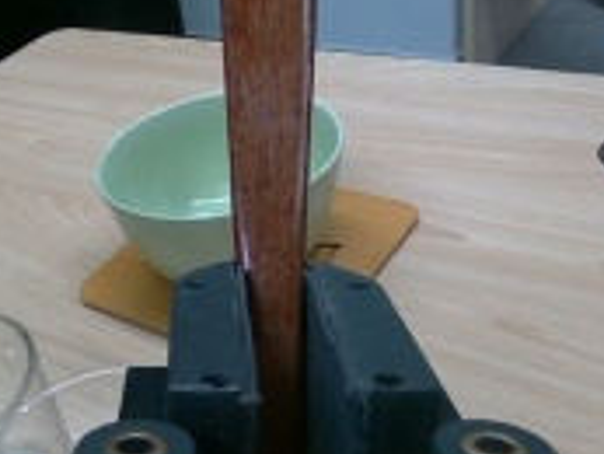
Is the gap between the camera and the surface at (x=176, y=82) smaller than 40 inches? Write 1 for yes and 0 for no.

1

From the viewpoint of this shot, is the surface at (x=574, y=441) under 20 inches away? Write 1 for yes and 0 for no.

1

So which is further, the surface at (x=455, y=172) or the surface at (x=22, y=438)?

The surface at (x=455, y=172).

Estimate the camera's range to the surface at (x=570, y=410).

12.0 inches.

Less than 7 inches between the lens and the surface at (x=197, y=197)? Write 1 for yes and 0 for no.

0

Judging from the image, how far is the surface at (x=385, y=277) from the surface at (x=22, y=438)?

8.1 inches.

